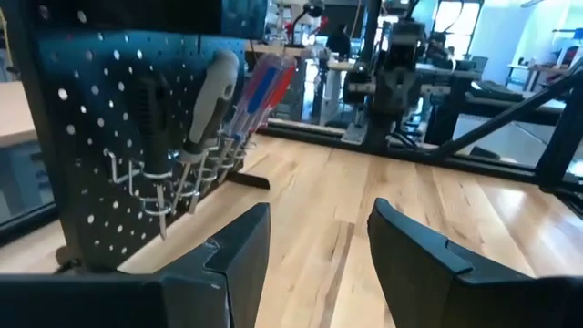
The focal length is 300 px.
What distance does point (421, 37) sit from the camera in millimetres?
499

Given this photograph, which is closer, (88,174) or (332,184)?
(88,174)

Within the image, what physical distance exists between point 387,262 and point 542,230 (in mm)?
528

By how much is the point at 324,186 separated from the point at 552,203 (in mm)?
442

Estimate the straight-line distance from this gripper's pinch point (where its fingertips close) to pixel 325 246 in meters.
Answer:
0.280

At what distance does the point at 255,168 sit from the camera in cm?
58.4

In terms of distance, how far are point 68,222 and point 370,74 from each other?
482mm

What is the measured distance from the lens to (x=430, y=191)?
0.557 m

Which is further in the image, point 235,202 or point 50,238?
point 235,202

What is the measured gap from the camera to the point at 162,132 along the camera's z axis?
23.0 cm

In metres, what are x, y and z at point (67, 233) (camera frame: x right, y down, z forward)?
(-0.181, 0.054, 0.234)

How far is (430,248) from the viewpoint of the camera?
7.0cm

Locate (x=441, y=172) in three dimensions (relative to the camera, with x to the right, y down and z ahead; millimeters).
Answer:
(332, 14, 662)

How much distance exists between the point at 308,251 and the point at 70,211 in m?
0.244

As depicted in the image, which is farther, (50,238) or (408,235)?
(50,238)

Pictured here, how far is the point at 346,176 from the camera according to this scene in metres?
0.588

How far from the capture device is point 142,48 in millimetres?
245

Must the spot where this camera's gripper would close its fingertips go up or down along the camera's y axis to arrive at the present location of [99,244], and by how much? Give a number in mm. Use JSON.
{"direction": "down", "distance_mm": 50}

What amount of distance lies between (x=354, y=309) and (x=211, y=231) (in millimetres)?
198

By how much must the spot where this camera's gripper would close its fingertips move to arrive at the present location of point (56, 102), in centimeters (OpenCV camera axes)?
(-16.7, -6.1, 8.3)

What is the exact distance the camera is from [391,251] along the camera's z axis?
85mm

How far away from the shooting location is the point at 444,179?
628mm

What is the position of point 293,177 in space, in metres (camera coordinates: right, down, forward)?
(-0.001, 0.020, 0.559)

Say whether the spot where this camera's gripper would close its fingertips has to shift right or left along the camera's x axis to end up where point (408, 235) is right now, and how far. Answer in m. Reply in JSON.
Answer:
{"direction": "right", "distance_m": 0.020}

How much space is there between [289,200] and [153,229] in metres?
0.210

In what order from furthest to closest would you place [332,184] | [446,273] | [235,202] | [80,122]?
[332,184] → [235,202] → [80,122] → [446,273]

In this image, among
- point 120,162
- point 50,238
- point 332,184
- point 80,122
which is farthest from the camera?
point 332,184
